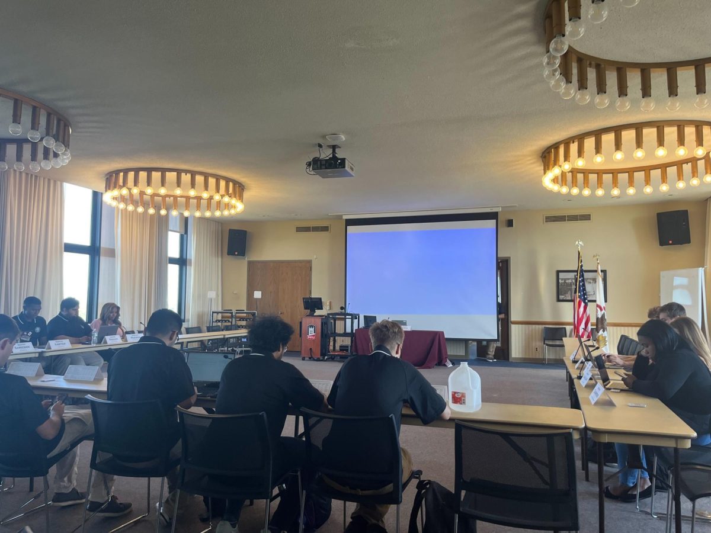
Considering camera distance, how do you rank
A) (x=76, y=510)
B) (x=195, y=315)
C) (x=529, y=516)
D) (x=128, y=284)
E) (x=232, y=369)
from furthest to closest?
(x=195, y=315), (x=128, y=284), (x=76, y=510), (x=232, y=369), (x=529, y=516)

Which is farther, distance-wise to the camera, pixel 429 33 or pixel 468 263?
pixel 468 263

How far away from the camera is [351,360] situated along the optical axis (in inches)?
87.2

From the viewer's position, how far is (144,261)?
27.7 feet

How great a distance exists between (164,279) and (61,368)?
13.1 ft

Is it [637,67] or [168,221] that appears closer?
[637,67]

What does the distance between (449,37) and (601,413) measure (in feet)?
7.92

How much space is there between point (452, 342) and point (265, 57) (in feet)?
23.7

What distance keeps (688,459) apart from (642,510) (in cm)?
73

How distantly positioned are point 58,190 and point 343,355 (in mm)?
5568

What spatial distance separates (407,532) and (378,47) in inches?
118

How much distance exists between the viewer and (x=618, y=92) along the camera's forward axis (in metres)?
3.41

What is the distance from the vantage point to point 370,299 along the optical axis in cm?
938

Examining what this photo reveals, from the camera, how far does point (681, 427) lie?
2098 mm

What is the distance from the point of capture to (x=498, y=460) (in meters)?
1.80

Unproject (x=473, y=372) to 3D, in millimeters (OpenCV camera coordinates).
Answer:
(655, 586, 2498)

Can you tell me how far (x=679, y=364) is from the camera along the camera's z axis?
8.34ft

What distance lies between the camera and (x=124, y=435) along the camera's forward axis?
2.26m

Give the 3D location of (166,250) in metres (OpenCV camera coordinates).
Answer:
(-3.71, -0.31, 8.86)

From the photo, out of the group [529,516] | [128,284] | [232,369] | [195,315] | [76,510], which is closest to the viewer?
[529,516]

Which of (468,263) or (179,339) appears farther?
(468,263)

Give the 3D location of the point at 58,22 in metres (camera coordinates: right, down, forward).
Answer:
(-1.83, -1.50, 2.77)

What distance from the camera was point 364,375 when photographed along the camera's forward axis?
6.95 ft
